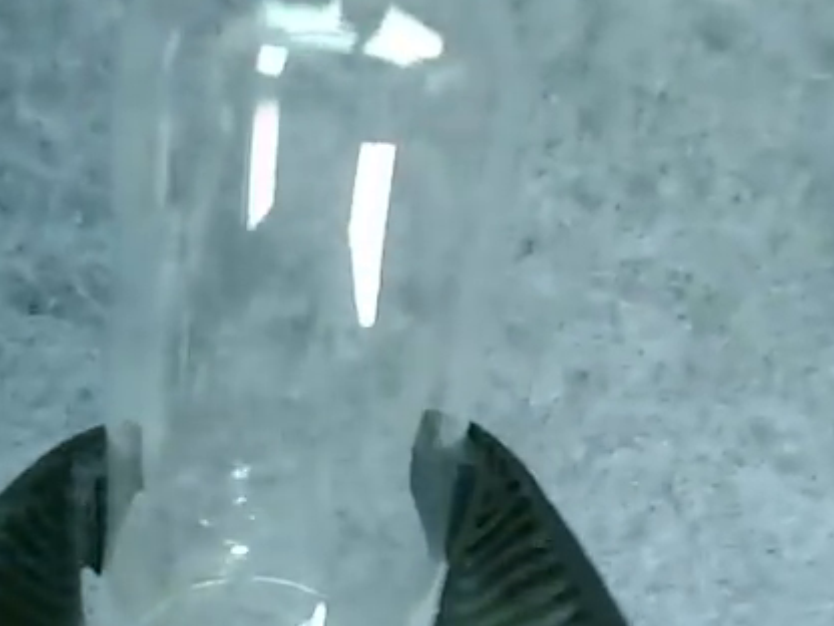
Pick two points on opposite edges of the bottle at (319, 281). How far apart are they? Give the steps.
True size ≈ 5.8 cm
Edge pixels: (116, 271), (478, 289)
Size in pixels = √((478 - 116)² + (289 - 271)²) = 362 px
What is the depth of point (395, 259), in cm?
13.7
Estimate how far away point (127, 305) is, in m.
0.141
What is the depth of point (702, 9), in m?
0.147
